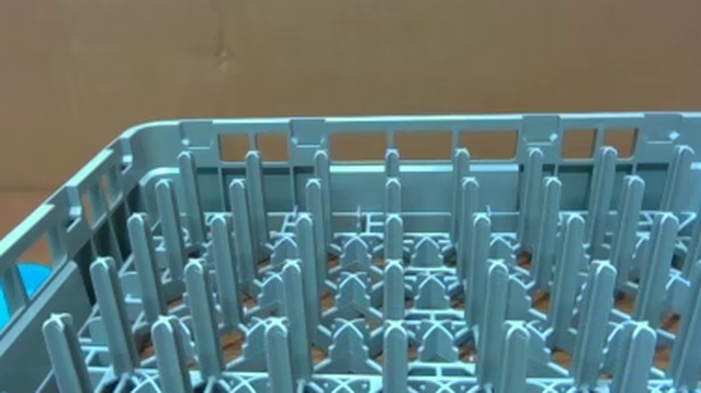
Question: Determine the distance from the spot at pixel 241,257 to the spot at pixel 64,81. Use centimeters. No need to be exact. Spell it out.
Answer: Thirty centimetres.

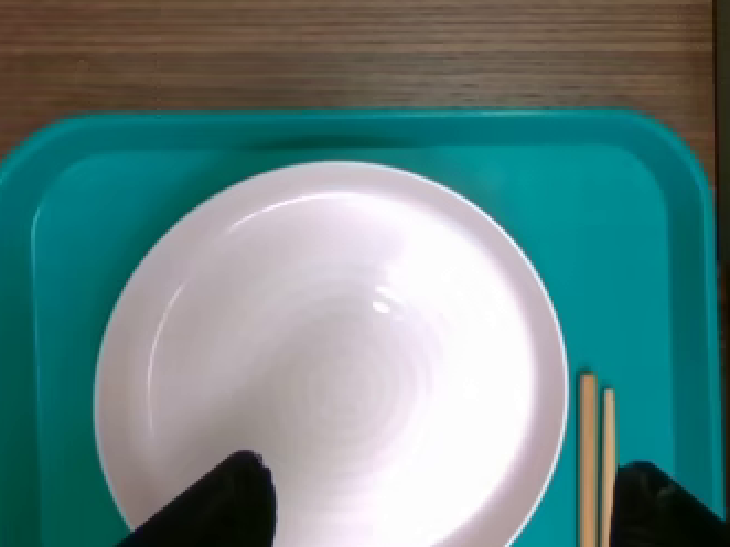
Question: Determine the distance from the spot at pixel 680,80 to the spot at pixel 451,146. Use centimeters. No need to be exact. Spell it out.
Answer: Eleven centimetres.

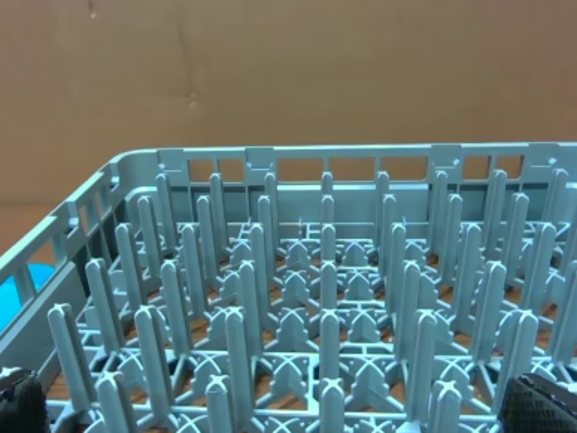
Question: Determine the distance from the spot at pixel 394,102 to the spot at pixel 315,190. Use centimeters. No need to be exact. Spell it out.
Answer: Sixteen centimetres.

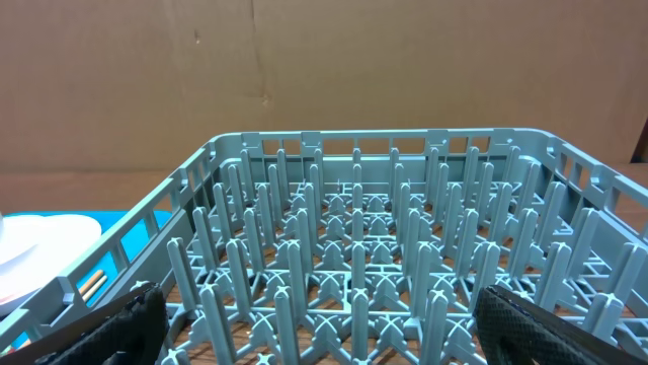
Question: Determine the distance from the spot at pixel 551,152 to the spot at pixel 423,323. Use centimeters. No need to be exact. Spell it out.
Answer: Thirty-one centimetres.

